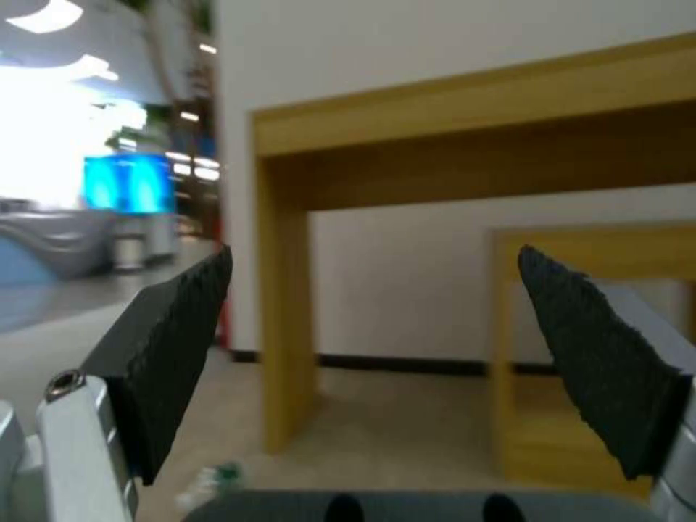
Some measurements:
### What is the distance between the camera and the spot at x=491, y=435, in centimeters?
105.2 centimeters

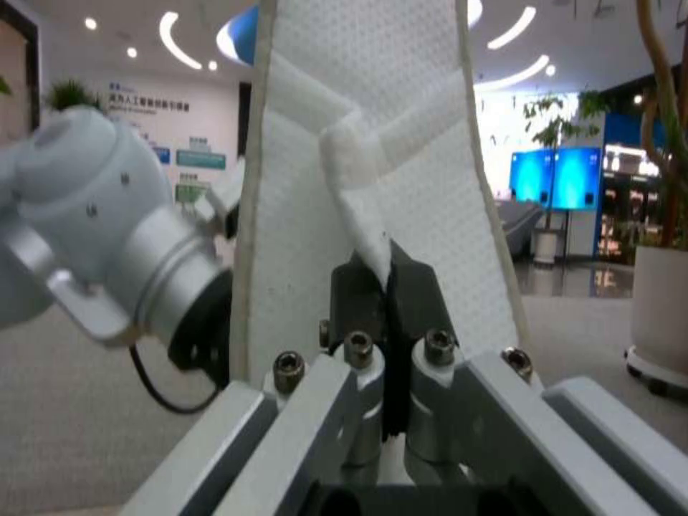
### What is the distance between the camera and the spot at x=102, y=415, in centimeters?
105.6 centimeters

